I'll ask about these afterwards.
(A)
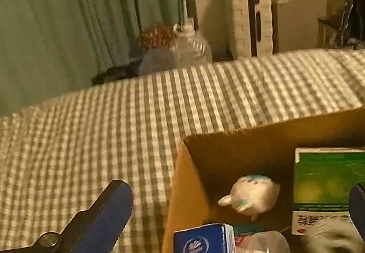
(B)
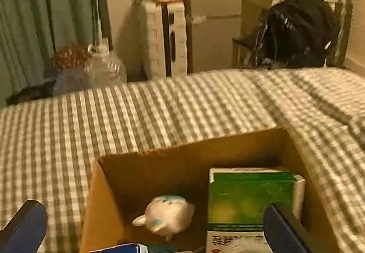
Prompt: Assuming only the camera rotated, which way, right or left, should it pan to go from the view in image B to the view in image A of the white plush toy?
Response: Left

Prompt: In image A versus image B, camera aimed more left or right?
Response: Left

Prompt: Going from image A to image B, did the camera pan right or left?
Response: Right

